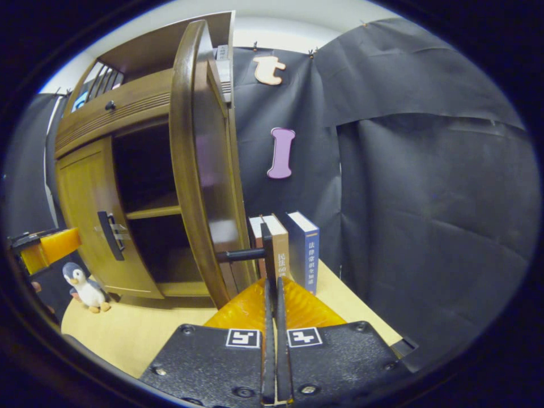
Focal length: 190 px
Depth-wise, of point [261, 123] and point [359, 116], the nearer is point [359, 116].
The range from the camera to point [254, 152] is 92.1 cm.
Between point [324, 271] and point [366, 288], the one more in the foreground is point [324, 271].
